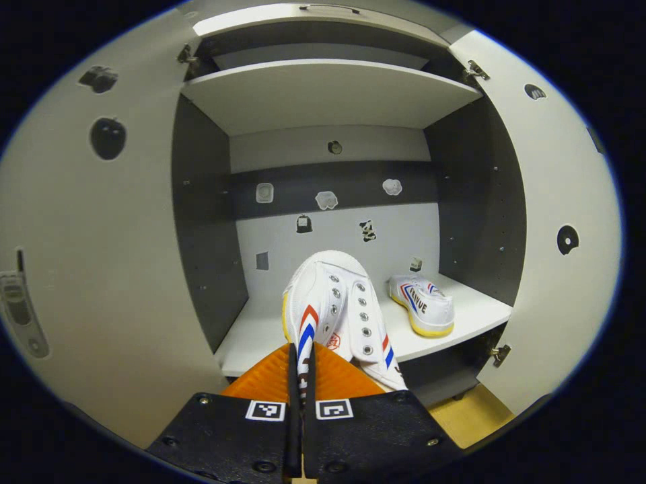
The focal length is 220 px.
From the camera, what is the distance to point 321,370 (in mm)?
93

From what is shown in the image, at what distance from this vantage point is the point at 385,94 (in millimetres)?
314

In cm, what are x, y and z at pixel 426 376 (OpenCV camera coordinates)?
(22.0, 30.6, 31.8)

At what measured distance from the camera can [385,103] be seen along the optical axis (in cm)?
35.6

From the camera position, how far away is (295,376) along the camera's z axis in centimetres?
8.7

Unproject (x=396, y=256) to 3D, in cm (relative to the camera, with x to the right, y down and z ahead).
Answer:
(17.5, 3.8, 49.3)

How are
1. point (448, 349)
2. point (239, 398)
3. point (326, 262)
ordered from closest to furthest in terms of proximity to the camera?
point (239, 398)
point (326, 262)
point (448, 349)

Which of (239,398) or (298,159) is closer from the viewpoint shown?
(239,398)

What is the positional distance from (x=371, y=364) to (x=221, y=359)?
18.1 centimetres

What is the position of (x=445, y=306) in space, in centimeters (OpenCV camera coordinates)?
(16.7, 9.6, 24.4)

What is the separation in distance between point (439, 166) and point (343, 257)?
0.452 meters

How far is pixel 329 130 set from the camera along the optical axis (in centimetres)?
42.8

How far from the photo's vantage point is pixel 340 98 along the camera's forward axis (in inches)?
13.22

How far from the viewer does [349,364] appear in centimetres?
10.1

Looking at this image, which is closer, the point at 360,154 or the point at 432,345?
the point at 432,345

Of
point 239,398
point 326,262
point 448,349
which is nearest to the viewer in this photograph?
point 239,398

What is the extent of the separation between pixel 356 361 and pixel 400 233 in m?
0.403

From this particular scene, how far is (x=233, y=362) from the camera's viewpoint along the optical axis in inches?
7.64

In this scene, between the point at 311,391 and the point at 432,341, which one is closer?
the point at 311,391

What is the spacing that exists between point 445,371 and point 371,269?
0.325 metres

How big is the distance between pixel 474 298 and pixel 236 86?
1.888 feet

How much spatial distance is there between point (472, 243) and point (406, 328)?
30.4 centimetres

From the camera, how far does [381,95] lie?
0.321 m
